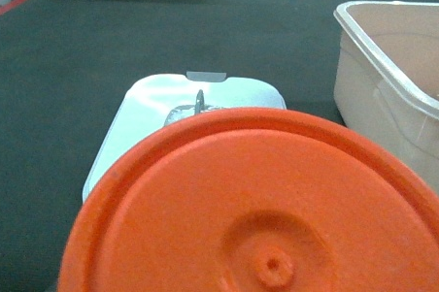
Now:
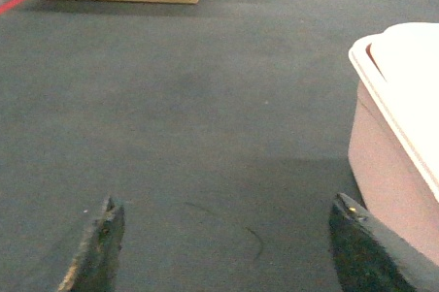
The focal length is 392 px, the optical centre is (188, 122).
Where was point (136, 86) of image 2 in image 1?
[159, 53]
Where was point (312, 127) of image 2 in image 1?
[306, 81]
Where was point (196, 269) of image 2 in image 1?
hidden
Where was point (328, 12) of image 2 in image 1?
[319, 1]
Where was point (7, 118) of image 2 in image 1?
[56, 74]
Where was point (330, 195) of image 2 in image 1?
hidden
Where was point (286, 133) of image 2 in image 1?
[285, 85]
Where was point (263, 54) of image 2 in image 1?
[264, 32]
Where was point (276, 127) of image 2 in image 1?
[277, 81]
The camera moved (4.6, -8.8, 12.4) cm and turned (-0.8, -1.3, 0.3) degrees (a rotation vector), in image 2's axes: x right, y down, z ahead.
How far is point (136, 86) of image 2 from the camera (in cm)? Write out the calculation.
Same point in image 1: (159, 53)
Lens distortion: small
With the camera's turn undone = (159, 53) rotated by (0.8, 1.3, -0.3) degrees = (167, 48)
Parallax in y = 48 - 86 = -38 px
Pixels from centre = 48 - 122 = -74 px
Depth = (focal length * move down - pixels from centre * move ahead) / parallax = (392 * (-8.8) - (-74) * 12.4) / (-38) = (-3449.6 - (-917.6)) / (-38) = -2532 / (-38) = 66.6 cm
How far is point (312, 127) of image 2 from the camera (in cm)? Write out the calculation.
Same point in image 1: (306, 81)
Lens distortion: small
With the camera's turn undone = (306, 81) rotated by (0.8, 1.3, -0.3) degrees = (316, 74)
Parallax in y = 74 - 127 = -53 px
Pixels from centre = 74 - 122 = -48 px
Depth = (focal length * move down - pixels from centre * move ahead) / parallax = (392 * (-8.8) - (-48) * 12.4) / (-53) = (-3449.6 - (-595.2)) / (-53) = -2854.4 / (-53) = 53.9 cm
